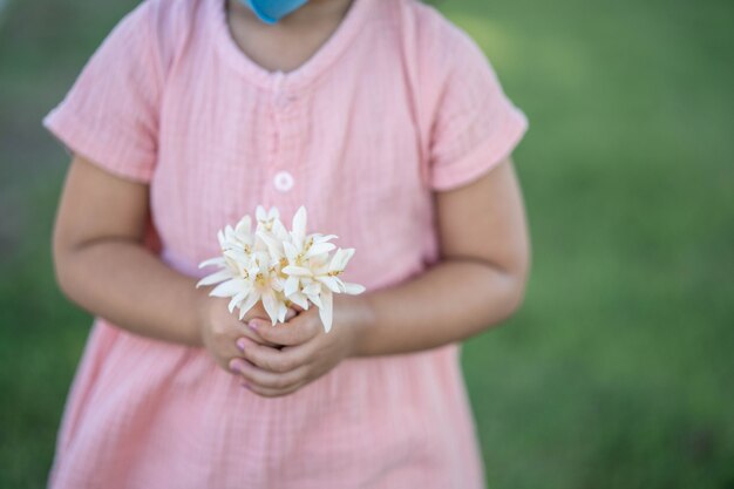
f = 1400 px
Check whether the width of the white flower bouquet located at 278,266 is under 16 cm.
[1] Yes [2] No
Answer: 1
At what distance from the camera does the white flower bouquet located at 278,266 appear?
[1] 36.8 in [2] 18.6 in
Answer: 1
